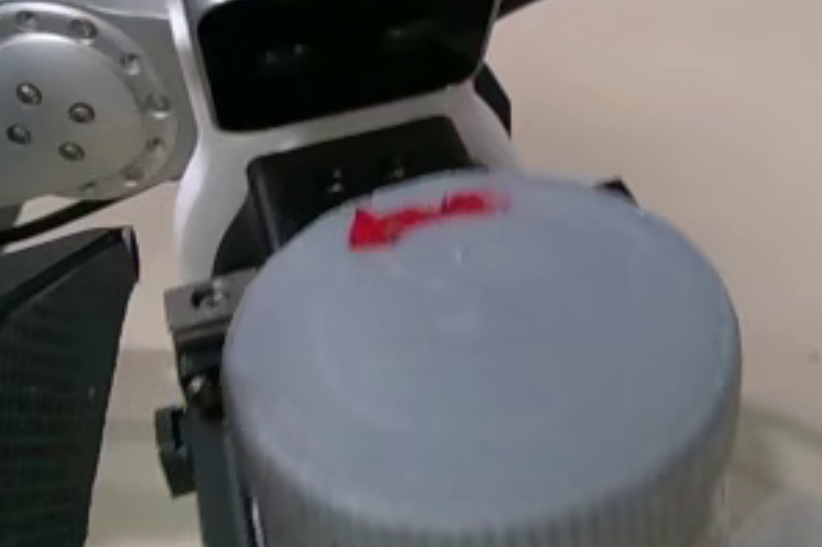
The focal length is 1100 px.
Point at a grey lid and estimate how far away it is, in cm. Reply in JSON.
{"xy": [484, 370], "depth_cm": 8.8}
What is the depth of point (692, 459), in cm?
8.2
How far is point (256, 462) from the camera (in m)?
0.09
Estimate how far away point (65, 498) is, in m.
0.08
